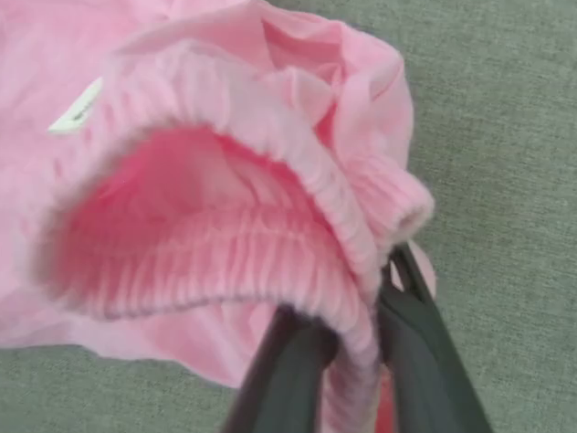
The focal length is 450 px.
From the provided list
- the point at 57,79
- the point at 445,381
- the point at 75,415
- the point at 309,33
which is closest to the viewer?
the point at 445,381

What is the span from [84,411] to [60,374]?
1.9 centimetres

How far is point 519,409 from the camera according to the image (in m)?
0.176

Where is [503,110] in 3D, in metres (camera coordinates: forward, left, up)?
(0.165, -0.085, 0.042)

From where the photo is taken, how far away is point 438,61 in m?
0.168

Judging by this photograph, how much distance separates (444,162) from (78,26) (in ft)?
0.498

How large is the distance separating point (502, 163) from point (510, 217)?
22mm

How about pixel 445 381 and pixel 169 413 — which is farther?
pixel 169 413

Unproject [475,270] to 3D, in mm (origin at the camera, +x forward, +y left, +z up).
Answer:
(173, -74, -22)

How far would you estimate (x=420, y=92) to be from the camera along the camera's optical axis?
0.170 metres

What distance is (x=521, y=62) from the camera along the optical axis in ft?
0.536

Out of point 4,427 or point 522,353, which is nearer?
point 522,353

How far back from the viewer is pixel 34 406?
0.217 metres

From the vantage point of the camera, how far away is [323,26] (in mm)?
156

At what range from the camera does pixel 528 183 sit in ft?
0.544

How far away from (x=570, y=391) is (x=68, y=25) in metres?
0.246

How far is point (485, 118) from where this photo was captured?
0.167 meters

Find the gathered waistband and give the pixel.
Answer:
(232, 113)
